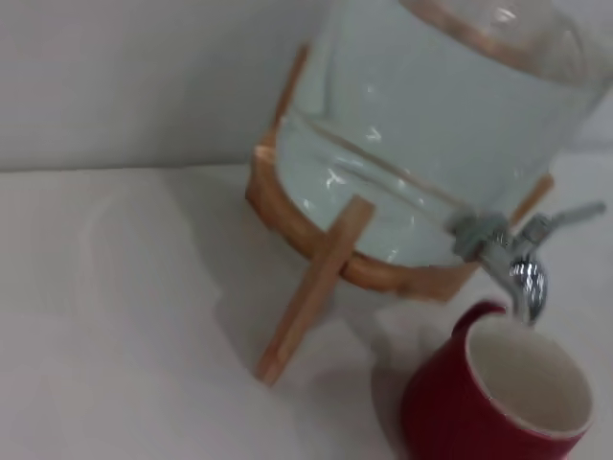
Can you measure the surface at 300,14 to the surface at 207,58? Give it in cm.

Approximately 7.4 centimetres

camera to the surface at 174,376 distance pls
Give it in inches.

Approximately 13.4 inches

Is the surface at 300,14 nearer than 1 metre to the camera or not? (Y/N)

Y

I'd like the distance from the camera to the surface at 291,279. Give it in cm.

Approximately 42.0 centimetres

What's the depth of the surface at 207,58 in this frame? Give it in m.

Approximately 0.425 metres

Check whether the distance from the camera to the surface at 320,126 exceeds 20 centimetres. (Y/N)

Y

